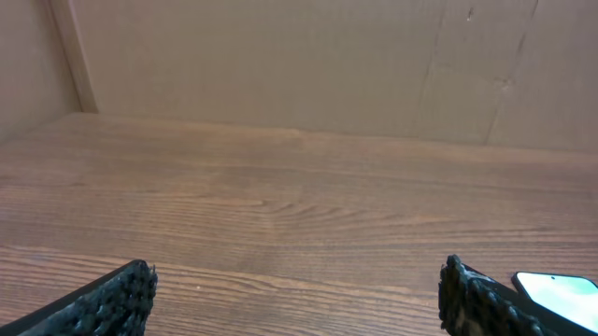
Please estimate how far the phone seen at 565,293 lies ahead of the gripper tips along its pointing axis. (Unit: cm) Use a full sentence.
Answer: Along where the gripper points, the separation between its tips and the phone seen at 565,293 is 13.7 cm.
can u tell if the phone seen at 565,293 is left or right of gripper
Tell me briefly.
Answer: The phone seen at 565,293 lies to the gripper's right.
